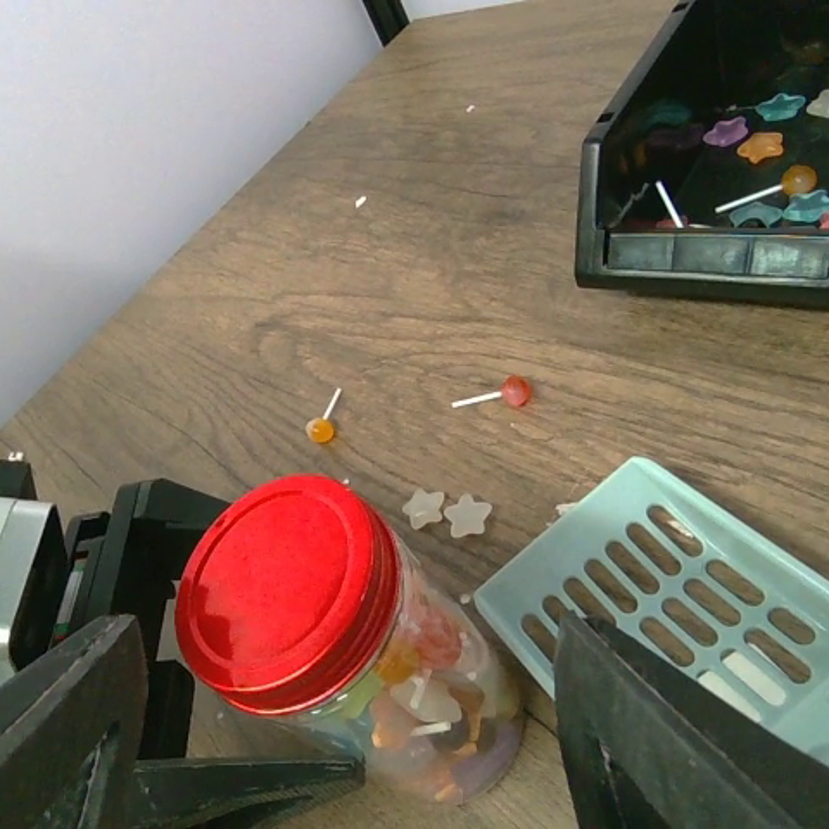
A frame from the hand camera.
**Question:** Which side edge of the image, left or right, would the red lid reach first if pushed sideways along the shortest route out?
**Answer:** left

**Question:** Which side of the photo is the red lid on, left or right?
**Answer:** left

